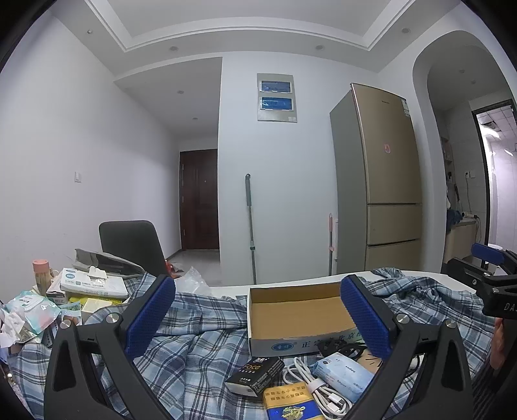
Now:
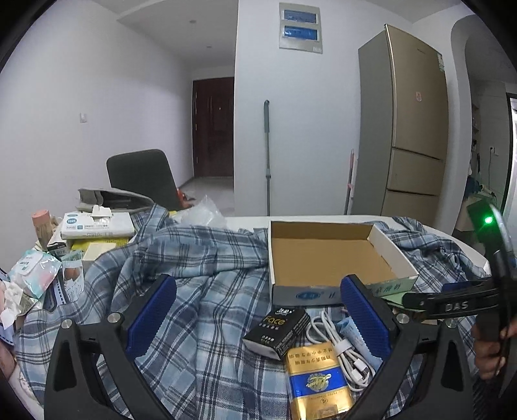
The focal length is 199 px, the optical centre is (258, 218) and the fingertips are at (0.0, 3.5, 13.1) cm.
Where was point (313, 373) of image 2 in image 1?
[288, 406]
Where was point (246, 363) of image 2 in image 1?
[228, 402]
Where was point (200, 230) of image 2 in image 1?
[187, 296]
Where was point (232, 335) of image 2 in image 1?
[215, 380]
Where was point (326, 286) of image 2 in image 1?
[298, 337]
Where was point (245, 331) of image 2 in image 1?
[227, 377]
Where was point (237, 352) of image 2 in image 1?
[219, 393]
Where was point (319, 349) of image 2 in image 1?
[293, 388]
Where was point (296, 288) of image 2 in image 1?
[271, 340]
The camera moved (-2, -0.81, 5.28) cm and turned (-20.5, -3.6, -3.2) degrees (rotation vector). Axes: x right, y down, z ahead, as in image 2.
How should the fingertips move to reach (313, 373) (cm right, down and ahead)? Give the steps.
In image 1: (288, 406)
Lens distortion: too large to triangulate
Depth by eye: about 14.0 cm
Right of the camera: about 5.2 cm
Down from the camera: about 14.7 cm
Offset = (right, down, depth) - fingertips = (5.2, 14.7, 14.0) - (0.0, 3.5, 13.1) = (5.2, 11.2, 0.9) cm
Is that point where the fingertips would close? no
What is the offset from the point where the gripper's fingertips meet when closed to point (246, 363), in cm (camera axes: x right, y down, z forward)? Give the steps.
In image 1: (228, 402)
Lens distortion: too large to triangulate
Depth by eye: about 16.5 cm
Right of the camera: about -1.2 cm
Down from the camera: about 15.0 cm
Offset = (right, down, depth) - fingertips = (-1.2, 15.0, 16.5) - (0.0, 3.5, 13.1) = (-1.2, 11.5, 3.4) cm
Is that point where the fingertips would close? no
